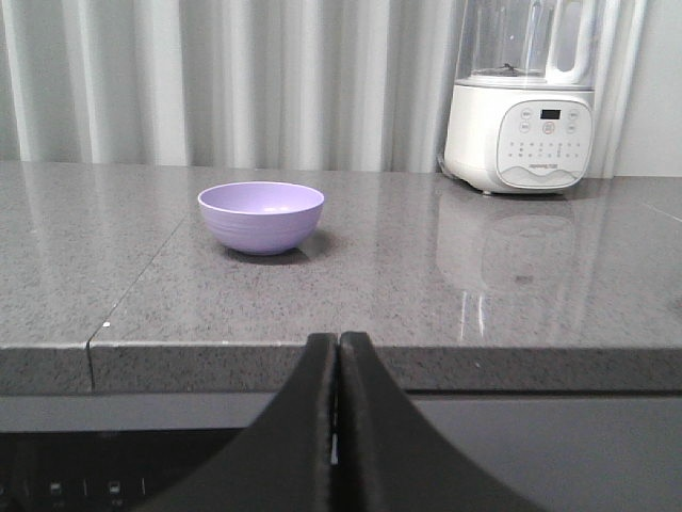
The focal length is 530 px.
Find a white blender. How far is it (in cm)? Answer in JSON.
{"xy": [522, 123], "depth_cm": 78.7}
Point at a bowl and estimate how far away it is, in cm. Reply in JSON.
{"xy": [254, 218], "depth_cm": 50.9}
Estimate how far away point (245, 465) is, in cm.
6.8
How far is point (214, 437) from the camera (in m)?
0.434
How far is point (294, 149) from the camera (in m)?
1.013
